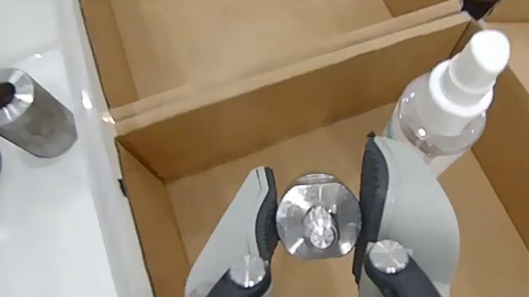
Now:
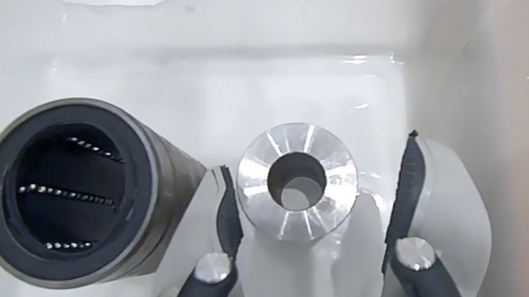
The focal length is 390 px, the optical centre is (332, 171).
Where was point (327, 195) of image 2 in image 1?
[17, 96]
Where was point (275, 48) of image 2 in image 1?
[16, 56]
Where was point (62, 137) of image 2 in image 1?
out of view
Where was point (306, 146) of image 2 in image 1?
[2, 78]
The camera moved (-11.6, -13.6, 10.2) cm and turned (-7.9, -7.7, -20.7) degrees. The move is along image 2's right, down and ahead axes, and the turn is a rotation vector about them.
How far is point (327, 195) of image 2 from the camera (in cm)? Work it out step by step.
In image 1: (17, 96)
Lens distortion: too large to triangulate
Depth by eye ≈ 12.2 cm
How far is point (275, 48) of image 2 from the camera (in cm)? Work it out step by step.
In image 1: (16, 56)
Lens distortion: too large to triangulate
Depth by eye ≈ 18.1 cm
